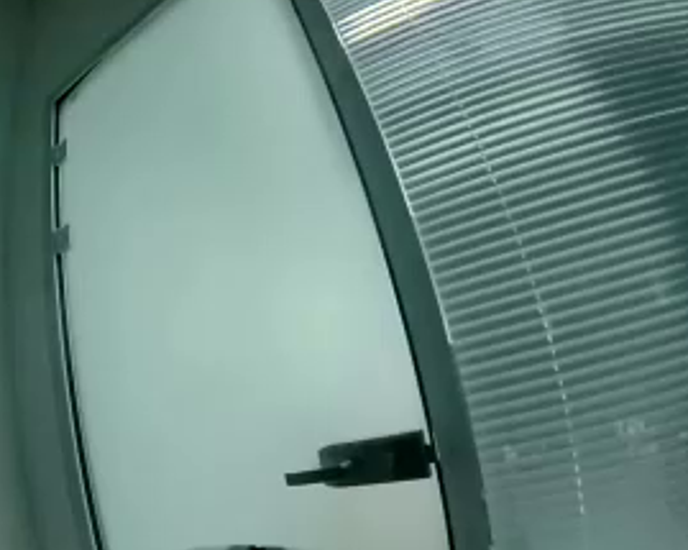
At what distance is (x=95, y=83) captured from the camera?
1.063 metres

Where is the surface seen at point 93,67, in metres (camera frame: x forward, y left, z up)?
(1.087, 0.795, 0.740)

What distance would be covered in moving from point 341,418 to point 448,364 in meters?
0.201

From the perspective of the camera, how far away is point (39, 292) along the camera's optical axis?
92.2 centimetres

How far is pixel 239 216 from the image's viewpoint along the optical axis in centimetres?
77.6

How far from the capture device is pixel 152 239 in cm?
84.2

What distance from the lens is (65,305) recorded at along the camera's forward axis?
0.909 metres

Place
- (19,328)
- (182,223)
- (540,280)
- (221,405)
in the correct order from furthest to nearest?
(19,328) > (182,223) > (221,405) > (540,280)

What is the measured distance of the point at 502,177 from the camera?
64.5 centimetres

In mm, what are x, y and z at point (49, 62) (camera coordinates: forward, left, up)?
(1172, 1070, 884)

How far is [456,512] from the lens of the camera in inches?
20.67

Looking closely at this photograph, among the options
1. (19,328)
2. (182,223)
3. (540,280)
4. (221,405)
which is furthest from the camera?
(19,328)

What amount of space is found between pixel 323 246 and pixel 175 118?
544 mm

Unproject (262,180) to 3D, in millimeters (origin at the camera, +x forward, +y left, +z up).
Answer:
(775, 160, 195)

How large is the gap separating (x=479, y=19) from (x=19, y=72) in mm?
1753

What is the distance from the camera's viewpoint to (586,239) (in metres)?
0.587

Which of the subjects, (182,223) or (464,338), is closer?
(464,338)

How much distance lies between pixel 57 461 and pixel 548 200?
1.279m

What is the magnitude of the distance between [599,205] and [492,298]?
22.9 centimetres

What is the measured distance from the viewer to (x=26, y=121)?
1140 mm

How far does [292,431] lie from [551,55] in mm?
825

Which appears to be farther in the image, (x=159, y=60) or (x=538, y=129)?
(x=159, y=60)

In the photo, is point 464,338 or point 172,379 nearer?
point 464,338
